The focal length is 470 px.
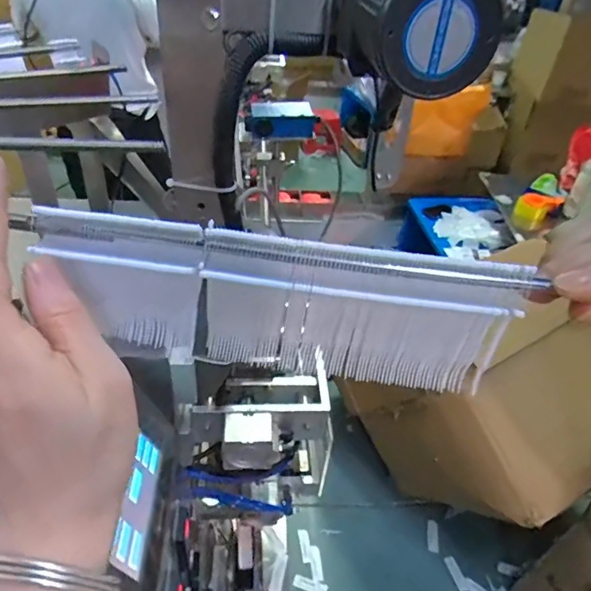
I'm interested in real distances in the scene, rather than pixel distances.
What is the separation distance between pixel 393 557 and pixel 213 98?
1360 mm

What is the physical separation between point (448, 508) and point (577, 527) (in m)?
0.392

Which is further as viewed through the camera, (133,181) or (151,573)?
(133,181)

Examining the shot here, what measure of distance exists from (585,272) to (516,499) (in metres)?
1.000

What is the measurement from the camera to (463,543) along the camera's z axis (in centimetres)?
136.5

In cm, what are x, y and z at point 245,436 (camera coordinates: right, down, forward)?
(-7.4, 21.0, 70.2)

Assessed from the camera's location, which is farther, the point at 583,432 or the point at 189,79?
the point at 583,432

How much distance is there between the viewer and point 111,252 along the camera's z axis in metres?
0.226

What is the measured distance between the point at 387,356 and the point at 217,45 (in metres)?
0.290

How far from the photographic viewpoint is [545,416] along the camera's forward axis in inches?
42.95

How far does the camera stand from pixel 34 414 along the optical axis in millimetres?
169

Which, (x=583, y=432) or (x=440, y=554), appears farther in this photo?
(x=440, y=554)

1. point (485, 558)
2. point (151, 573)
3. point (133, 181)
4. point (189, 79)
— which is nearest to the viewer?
point (189, 79)

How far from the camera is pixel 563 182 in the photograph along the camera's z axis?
178.6 centimetres

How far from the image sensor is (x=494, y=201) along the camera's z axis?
1.880m

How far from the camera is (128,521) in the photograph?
505 mm

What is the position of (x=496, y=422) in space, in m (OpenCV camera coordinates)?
(0.455, 0.288, 1.066)

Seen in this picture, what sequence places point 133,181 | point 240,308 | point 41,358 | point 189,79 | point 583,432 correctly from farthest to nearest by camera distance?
point 583,432
point 133,181
point 189,79
point 240,308
point 41,358

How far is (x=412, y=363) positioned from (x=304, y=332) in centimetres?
5.7

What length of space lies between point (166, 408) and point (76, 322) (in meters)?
0.479

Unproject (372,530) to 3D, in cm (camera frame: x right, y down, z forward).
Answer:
(22.5, 68.6, 137.8)

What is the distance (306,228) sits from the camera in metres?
2.074

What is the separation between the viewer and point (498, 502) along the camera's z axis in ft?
3.360
